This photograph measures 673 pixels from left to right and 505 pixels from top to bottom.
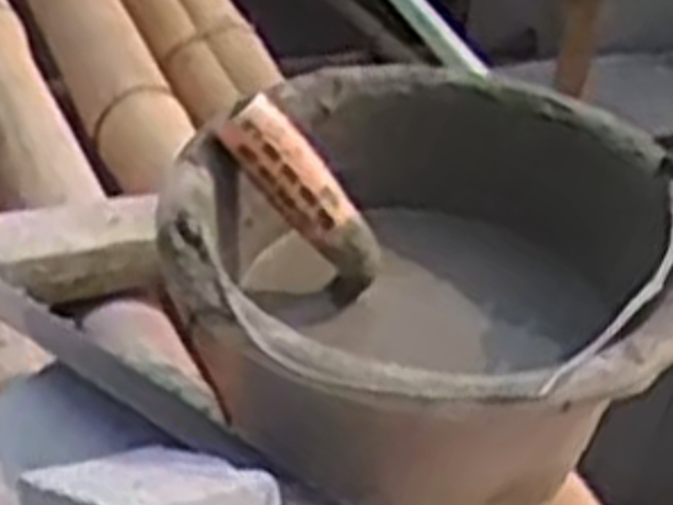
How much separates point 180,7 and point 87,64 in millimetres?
84

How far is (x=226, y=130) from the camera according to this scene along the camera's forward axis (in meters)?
0.747

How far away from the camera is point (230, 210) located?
77.6cm

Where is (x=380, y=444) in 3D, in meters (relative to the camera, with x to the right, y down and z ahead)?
(0.020, 0.087, 0.722)

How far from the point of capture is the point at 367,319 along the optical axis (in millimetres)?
803

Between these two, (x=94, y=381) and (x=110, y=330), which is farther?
(x=110, y=330)

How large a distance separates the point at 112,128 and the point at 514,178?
1.278 feet

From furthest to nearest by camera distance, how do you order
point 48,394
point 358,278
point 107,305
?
point 107,305 > point 358,278 > point 48,394

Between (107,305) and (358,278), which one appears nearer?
(358,278)

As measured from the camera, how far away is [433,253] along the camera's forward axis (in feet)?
2.583

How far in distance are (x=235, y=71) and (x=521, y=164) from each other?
15.64 inches

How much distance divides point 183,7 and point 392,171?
1.376 ft

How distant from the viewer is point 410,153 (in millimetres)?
824

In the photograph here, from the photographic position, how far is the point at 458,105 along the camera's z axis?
0.811m

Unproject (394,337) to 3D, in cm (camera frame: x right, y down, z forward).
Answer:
(2.9, 4.3, 80.4)

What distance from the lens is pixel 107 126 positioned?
111.0 cm

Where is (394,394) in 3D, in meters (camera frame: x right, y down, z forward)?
(0.023, 0.056, 0.627)

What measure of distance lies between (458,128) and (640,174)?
0.096 metres

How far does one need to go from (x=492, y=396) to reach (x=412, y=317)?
174 millimetres

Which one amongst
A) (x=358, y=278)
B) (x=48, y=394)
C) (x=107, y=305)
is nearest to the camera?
(x=48, y=394)

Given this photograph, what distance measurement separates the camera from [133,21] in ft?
3.919

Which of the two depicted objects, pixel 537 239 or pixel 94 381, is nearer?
pixel 94 381

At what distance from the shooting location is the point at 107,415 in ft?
2.248
